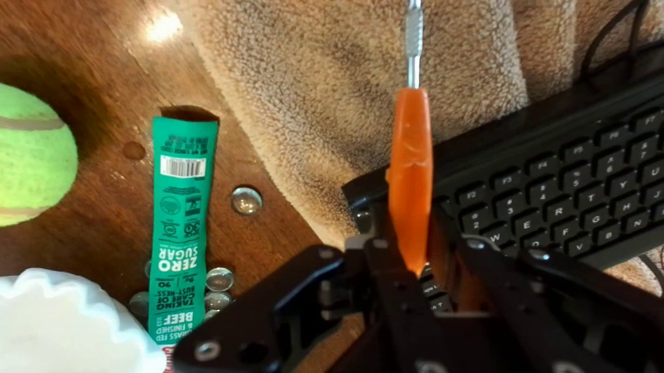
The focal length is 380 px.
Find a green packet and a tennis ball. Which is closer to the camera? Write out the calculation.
Green packet: pixel (181, 223), depth ≈ 21.2 cm
Tennis ball: pixel (31, 155), depth ≈ 15.2 cm
Depths: 15.2 < 21.2
Closer to the camera: tennis ball
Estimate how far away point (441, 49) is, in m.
0.178
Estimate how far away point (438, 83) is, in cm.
18.5
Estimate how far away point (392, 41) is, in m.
0.178
